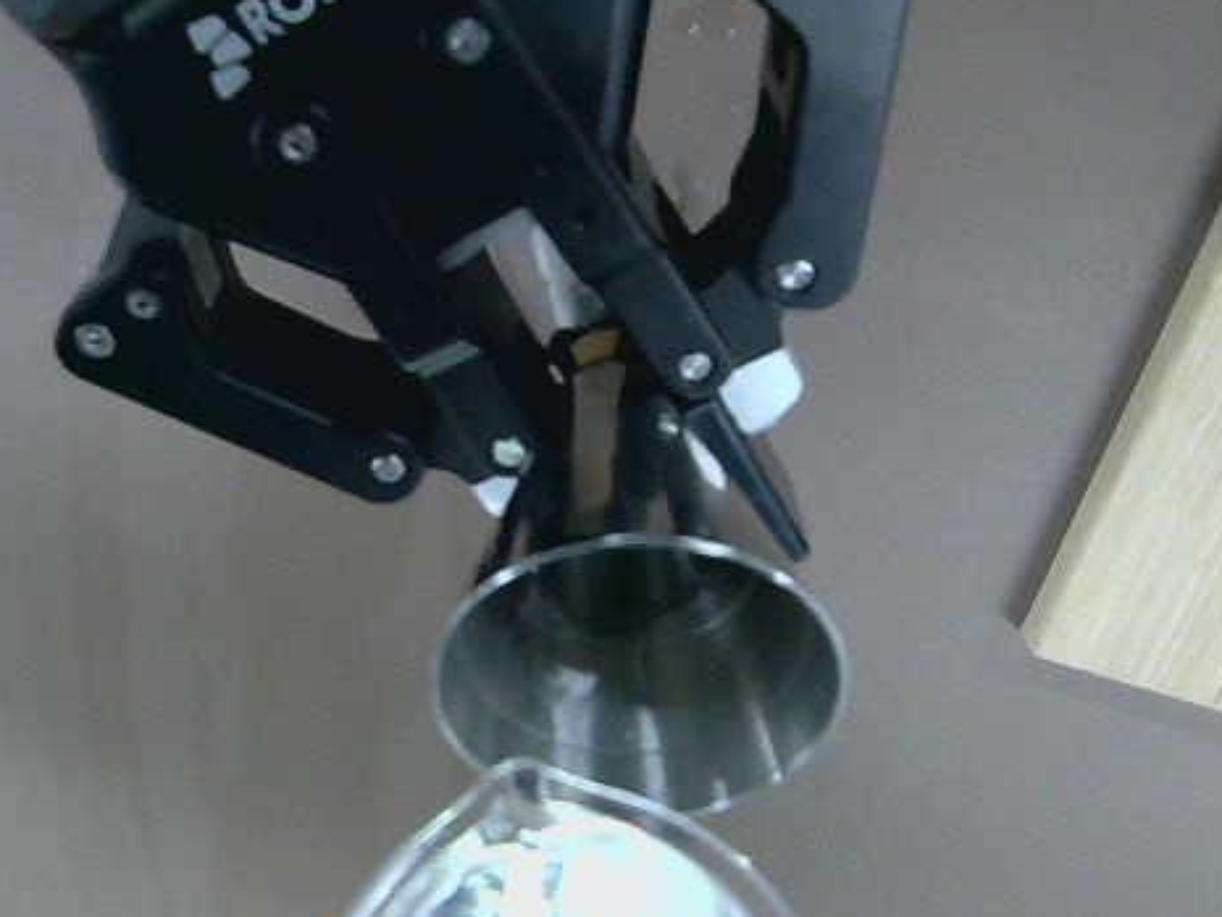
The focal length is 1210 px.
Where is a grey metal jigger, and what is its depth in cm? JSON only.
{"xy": [626, 650], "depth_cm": 16.7}
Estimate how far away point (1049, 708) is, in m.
0.453
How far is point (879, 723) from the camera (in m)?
0.468
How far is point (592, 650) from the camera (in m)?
0.167
